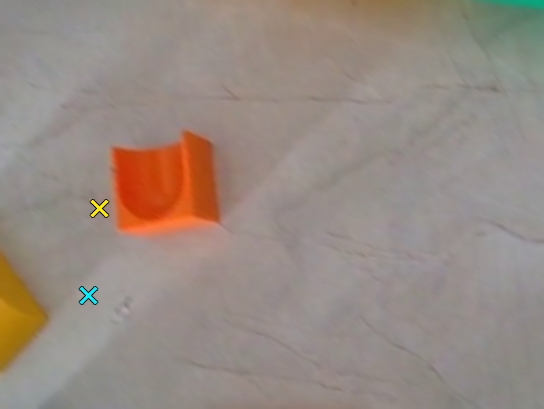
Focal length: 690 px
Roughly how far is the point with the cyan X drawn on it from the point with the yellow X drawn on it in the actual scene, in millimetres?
34
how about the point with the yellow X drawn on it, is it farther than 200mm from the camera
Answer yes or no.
Yes.
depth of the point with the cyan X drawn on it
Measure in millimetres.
276
